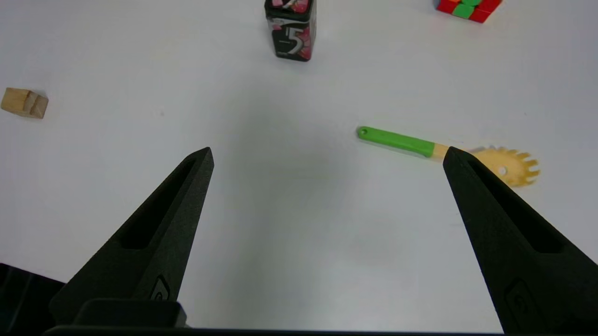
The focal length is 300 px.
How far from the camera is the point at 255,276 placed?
301 millimetres

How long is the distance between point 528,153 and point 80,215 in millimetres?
467

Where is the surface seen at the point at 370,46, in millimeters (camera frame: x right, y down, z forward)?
(76, -137, 335)

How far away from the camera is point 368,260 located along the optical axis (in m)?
0.297

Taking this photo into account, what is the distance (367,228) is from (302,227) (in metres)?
0.065

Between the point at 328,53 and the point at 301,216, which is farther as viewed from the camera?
the point at 328,53

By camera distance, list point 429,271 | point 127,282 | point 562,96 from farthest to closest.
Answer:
point 562,96 > point 429,271 > point 127,282

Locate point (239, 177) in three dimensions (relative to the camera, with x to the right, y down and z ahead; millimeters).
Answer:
(-65, 8, 319)

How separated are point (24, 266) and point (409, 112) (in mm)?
436

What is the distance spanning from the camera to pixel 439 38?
33.3cm

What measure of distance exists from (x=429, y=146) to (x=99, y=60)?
1.249ft

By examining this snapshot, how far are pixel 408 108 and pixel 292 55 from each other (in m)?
0.136

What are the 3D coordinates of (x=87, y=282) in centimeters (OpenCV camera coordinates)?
(-4.5, 2.4, 6.3)

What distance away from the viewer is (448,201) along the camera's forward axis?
303mm

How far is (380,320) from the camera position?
286mm

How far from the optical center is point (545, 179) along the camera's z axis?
0.995ft

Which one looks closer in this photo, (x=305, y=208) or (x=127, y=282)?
(x=127, y=282)

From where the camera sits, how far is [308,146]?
32.0cm

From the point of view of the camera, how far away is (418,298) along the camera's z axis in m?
0.288

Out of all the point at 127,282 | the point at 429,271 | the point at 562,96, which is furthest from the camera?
the point at 562,96

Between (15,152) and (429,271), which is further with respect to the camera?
(15,152)

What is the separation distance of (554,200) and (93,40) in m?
0.534

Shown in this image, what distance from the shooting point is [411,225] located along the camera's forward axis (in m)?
0.301
